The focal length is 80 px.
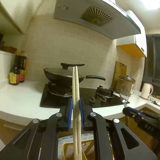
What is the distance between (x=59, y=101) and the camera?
15.98 inches

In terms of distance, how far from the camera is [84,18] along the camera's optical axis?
0.644 metres

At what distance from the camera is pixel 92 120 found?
72 mm

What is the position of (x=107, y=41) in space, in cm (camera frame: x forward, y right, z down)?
(95.6, 40.6, -57.0)

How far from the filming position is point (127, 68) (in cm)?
123.0

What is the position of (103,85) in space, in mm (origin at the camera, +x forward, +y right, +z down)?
(1071, 343, 83)

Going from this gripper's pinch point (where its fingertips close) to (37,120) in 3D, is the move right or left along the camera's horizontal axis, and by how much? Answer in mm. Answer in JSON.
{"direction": "left", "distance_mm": 37}

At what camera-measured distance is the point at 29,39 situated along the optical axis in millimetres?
602

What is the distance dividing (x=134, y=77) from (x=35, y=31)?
1718 millimetres

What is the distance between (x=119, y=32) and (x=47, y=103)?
105.6cm

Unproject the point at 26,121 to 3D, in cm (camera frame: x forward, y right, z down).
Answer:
(20.4, -20.8, 16.1)

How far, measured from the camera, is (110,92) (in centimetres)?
68.7

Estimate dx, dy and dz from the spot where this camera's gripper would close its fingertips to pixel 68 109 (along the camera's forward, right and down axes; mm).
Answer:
(-42, -8, -1)

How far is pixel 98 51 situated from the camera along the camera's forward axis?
3.064 ft

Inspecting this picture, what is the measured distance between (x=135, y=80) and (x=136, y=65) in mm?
308

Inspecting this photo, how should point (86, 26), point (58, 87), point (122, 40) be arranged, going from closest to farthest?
point (58, 87) < point (86, 26) < point (122, 40)

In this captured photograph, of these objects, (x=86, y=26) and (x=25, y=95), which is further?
(x=86, y=26)

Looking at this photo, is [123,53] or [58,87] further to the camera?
[123,53]

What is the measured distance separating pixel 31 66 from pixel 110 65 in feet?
3.448

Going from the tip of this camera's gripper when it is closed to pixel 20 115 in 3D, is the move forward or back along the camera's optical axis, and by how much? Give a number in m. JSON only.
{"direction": "forward", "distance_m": 0.068}

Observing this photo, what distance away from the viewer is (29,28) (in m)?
0.564

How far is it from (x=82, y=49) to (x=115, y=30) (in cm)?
49.4

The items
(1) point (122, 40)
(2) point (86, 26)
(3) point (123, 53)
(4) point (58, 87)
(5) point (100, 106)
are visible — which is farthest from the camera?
(3) point (123, 53)

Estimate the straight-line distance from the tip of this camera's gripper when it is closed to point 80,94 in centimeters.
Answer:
47.9

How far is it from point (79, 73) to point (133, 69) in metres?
1.129

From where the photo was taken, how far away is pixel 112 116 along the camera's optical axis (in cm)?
37.1

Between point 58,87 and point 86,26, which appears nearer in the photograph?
point 58,87
